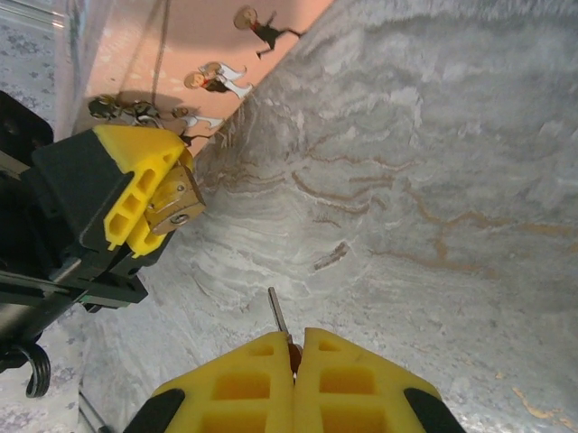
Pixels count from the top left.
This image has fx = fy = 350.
[INFO] which nearer point (83, 346) vs point (107, 295): Point (107, 295)
[INFO] which farther point (545, 212) vs the small brass padlock at (177, 206): The small brass padlock at (177, 206)
[INFO] deeper object, point (137, 163) vs point (274, 74): Point (274, 74)
